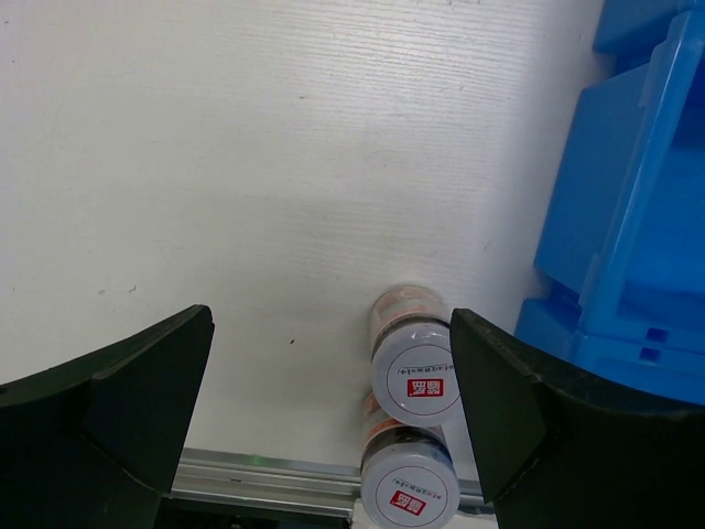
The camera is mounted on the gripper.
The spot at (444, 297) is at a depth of 33 cm.
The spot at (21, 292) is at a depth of 35 cm.
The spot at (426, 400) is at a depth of 25 cm.
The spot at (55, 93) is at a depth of 31 cm.
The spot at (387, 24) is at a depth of 29 cm.
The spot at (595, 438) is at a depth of 6 cm.
